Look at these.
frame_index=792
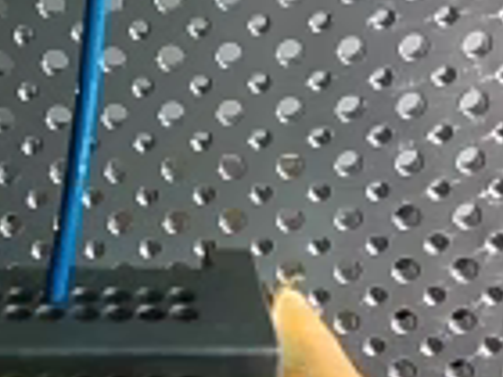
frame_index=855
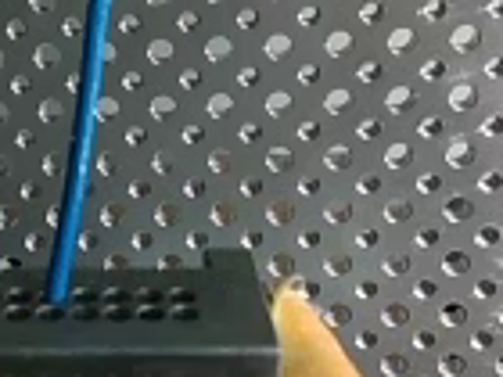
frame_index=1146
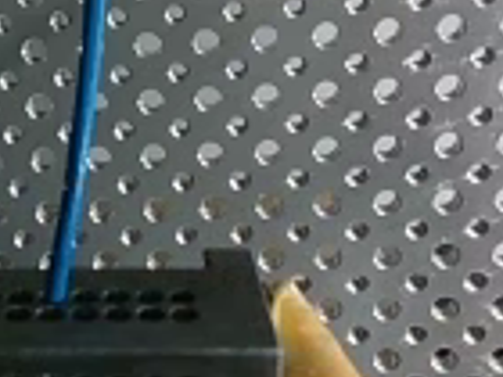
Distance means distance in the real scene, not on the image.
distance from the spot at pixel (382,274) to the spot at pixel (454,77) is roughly 2.9 in
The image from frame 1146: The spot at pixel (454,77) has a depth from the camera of 15.0 in.
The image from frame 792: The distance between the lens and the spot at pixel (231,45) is 14.6 in.
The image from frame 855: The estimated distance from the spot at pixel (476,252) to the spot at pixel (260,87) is 3.8 in.
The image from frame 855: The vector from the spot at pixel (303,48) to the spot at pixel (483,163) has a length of 2.9 in.
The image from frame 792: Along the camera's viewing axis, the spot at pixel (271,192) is 15.3 in out.
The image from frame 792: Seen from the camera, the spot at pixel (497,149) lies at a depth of 15.3 in.
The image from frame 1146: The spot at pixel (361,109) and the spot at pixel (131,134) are 3.1 in apart.
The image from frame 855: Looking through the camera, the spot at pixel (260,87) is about 14.9 in away.
